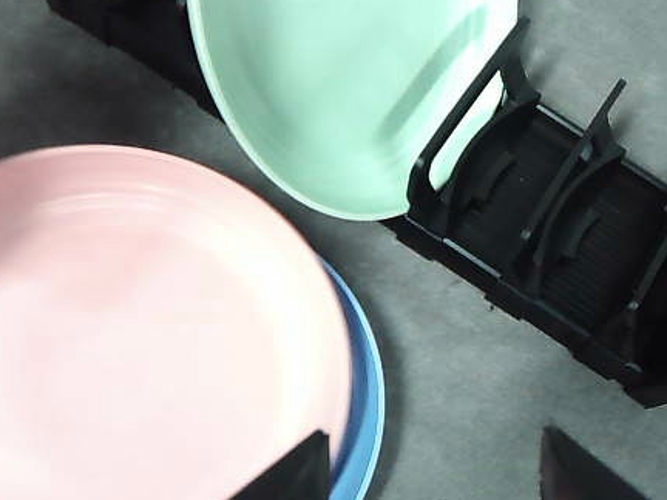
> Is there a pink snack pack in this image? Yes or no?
no
> Find a pink plate and give the pixel.
(127, 364)
> Locate a dish rack and estimate the distance from the camera (cm).
(622, 256), 39.4 cm
> How far laterally do the gripper fingers have to travel to be aligned with the blue plate near (358, 426) in cm?
Something like 3.7 cm to the left.
